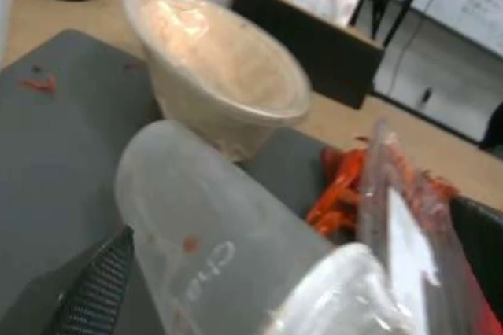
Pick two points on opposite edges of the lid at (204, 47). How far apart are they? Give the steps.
True span ≈ 16.5 cm
Edge pixels: (124, 4), (310, 104)
Span in pixels = sqrt((310 - 124)^2 + (104 - 4)^2) = 211 px
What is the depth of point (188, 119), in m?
0.314
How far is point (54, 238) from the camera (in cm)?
22.6
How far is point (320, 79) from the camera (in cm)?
58.9
